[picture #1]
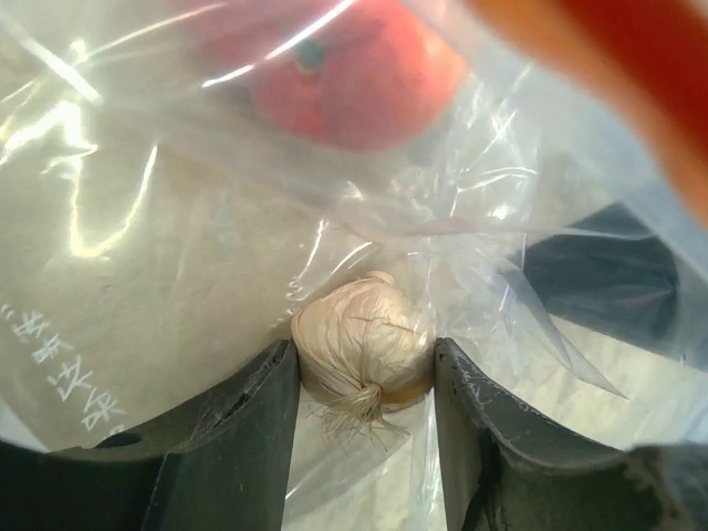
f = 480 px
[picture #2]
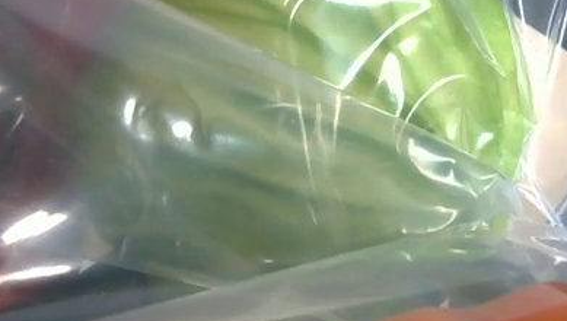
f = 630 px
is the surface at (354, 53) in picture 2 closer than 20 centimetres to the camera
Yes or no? yes
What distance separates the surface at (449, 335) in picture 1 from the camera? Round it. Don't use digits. twenty centimetres
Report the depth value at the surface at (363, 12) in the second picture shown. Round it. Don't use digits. twelve centimetres
